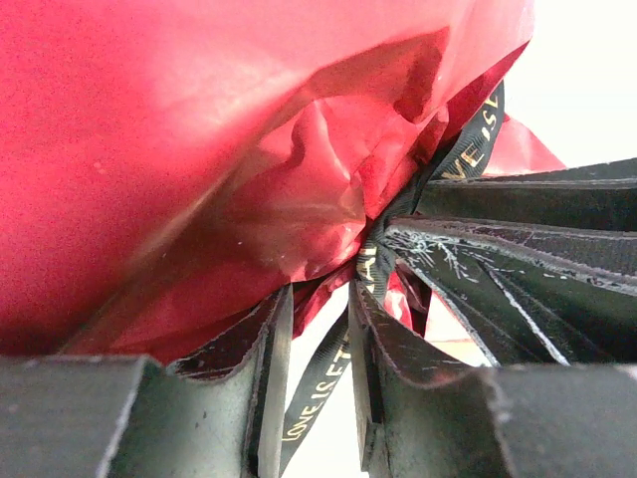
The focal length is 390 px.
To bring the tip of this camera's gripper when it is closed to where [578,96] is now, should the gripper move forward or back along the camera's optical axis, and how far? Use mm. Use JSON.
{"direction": "forward", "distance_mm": 106}

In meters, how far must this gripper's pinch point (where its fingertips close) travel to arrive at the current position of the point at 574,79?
0.226

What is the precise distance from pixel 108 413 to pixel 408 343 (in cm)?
6.9

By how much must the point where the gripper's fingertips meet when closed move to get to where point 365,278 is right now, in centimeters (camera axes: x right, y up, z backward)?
(1.7, 0.5, 0.4)

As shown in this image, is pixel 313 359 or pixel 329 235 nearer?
pixel 329 235

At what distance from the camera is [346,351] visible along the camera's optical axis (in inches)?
5.80

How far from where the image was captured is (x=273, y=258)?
0.388ft

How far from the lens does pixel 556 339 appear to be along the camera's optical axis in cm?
10.7

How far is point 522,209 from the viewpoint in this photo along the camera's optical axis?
128 millimetres

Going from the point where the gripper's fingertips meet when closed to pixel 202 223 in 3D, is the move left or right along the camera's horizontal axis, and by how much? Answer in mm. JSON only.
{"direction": "left", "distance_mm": 27}

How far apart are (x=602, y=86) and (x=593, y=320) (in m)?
0.245

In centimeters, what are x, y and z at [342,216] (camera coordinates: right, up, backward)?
(0.6, 0.7, -11.9)

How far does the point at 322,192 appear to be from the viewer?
10.5 centimetres

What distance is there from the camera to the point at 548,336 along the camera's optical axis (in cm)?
10.8

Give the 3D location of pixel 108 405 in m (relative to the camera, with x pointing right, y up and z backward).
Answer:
(-0.018, -0.014, -0.032)

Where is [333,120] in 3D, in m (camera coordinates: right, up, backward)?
(0.002, 0.029, -0.093)

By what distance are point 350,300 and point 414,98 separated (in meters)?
0.068

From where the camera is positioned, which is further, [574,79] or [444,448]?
[574,79]

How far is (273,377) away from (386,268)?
0.227 feet

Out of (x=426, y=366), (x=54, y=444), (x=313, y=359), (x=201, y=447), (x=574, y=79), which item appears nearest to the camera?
(x=54, y=444)

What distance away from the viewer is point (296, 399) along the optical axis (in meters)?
0.153

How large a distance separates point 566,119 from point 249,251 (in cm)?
24.8

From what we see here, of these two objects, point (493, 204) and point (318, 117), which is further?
point (493, 204)

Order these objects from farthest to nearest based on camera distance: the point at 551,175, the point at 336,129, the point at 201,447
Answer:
the point at 551,175, the point at 336,129, the point at 201,447

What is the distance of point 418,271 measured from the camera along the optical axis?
0.450ft

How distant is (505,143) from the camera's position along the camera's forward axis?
0.162m

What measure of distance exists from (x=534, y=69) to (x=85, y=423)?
26.6 centimetres
